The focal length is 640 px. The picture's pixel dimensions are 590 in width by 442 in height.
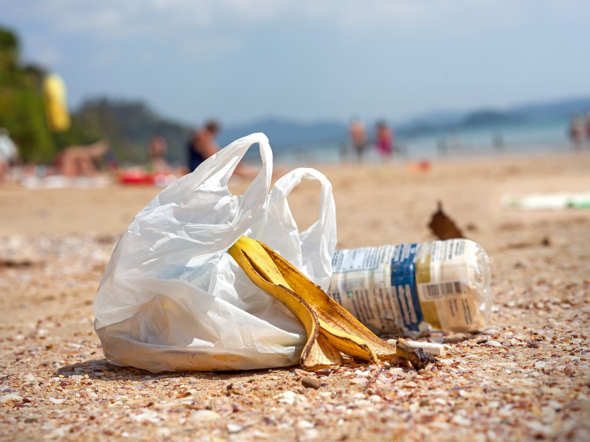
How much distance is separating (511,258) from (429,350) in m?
2.40

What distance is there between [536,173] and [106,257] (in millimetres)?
9938

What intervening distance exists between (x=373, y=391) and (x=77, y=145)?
4734 cm

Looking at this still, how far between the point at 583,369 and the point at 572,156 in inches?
733

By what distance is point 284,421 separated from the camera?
190cm

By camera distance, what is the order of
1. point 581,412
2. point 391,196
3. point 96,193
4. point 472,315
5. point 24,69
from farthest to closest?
point 24,69
point 96,193
point 391,196
point 472,315
point 581,412

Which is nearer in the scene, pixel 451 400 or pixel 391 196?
pixel 451 400

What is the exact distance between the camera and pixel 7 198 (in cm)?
1147

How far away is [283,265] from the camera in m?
2.53

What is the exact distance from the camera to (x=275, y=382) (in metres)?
2.26

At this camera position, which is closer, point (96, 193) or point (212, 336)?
point (212, 336)

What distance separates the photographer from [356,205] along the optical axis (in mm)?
8763

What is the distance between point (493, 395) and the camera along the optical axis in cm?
196

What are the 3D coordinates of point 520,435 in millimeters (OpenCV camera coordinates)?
(578, 550, 1669)

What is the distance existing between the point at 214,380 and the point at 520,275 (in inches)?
94.4

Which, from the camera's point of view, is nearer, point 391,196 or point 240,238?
point 240,238

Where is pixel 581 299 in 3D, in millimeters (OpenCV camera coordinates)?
(1444, 395, 3294)

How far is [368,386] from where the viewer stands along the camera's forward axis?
2137 millimetres

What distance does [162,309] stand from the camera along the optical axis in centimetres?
244

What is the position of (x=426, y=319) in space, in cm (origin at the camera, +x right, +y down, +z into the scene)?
(55, 42, 272)

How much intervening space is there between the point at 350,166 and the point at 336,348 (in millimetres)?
18660

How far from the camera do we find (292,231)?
2.70m

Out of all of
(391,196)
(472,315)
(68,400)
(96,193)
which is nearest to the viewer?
(68,400)
